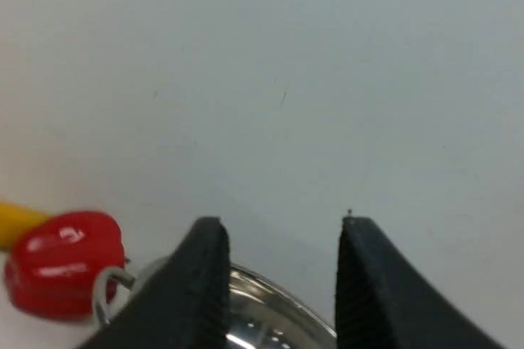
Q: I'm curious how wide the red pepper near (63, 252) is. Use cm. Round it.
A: 9 centimetres
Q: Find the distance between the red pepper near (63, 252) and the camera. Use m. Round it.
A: 0.48 metres
